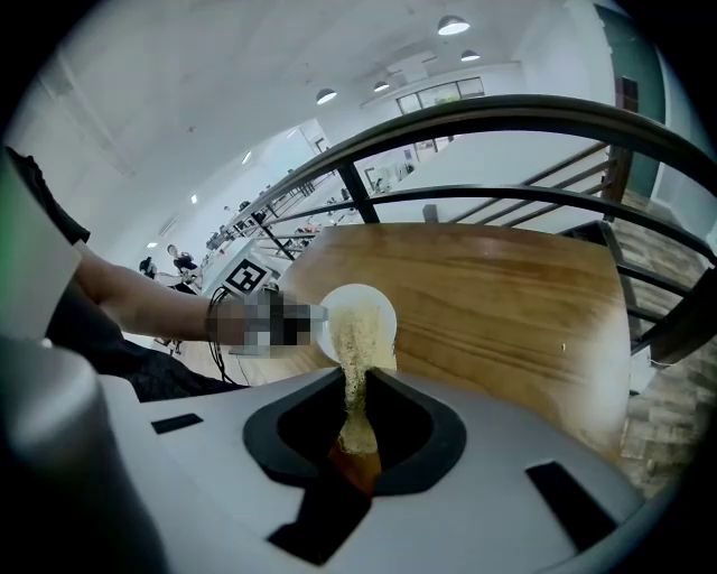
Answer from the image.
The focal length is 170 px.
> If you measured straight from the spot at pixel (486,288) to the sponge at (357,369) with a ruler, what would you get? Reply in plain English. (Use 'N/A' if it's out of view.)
Roughly 0.307 m.
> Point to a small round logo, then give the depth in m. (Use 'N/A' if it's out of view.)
N/A
